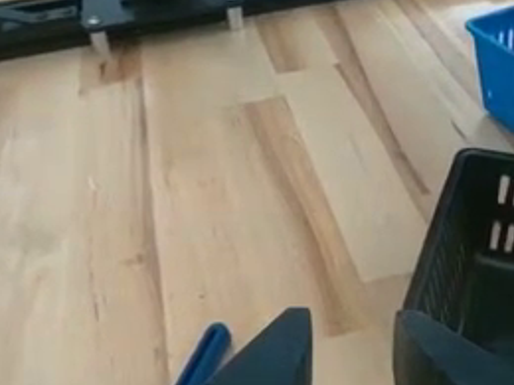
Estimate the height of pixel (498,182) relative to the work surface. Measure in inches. 1.7
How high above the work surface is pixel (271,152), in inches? 0.0
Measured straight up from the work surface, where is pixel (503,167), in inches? 2.0
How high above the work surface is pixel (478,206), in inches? 1.2
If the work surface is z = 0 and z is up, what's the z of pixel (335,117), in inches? 0.0
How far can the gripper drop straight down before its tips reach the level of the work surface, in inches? 5.4
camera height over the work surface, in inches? 8.9
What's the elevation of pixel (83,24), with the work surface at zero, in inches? 0.8
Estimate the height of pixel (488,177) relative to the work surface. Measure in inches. 1.8
